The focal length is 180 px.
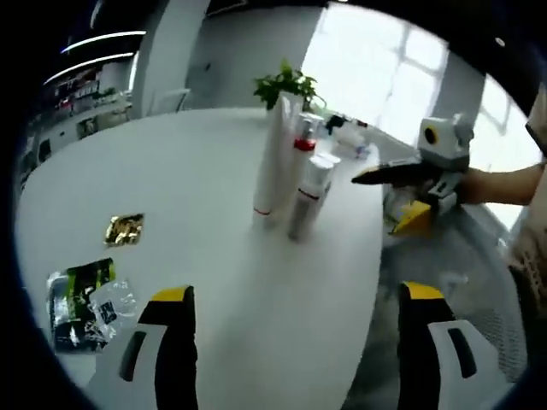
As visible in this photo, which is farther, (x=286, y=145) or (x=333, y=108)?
(x=333, y=108)

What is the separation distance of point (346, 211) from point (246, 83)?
2.788m

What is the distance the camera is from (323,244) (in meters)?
0.278

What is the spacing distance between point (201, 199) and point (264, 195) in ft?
0.427

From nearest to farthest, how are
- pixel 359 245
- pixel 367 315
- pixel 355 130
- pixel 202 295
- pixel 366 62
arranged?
pixel 202 295, pixel 367 315, pixel 359 245, pixel 355 130, pixel 366 62

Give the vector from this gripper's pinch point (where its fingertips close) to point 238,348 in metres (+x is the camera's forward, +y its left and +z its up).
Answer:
(0.003, 0.047, -0.079)

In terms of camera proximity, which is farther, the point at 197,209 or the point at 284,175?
the point at 197,209

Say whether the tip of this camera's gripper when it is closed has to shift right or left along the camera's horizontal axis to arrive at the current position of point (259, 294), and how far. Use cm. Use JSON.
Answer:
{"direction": "left", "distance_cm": 3.3}

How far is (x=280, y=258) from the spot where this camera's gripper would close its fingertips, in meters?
0.112

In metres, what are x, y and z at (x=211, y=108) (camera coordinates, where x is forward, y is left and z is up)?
(2.560, 1.394, 1.780)

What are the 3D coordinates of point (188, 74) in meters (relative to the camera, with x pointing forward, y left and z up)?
(2.234, 1.922, 2.525)

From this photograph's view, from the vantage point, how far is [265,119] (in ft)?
3.514

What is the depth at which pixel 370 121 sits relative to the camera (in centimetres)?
195.9

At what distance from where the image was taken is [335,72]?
1790mm

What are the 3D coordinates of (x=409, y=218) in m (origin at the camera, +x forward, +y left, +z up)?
(0.164, -0.126, -0.008)

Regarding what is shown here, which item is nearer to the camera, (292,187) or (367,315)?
(367,315)

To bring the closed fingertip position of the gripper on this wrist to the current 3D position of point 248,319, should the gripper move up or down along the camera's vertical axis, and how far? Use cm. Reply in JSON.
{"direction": "down", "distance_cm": 6.0}

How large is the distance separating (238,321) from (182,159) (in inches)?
15.40

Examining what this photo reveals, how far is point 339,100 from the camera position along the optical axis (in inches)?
77.76

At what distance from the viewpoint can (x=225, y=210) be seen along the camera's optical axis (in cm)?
27.7

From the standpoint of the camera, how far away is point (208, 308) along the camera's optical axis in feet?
0.494

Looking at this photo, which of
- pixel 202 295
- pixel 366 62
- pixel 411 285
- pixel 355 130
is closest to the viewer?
pixel 411 285

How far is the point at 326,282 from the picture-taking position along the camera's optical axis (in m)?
0.220

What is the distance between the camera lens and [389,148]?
1966mm

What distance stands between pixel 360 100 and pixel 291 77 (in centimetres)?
152.4

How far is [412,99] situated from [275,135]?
2.417 m

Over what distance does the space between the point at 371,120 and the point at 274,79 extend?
165.5cm
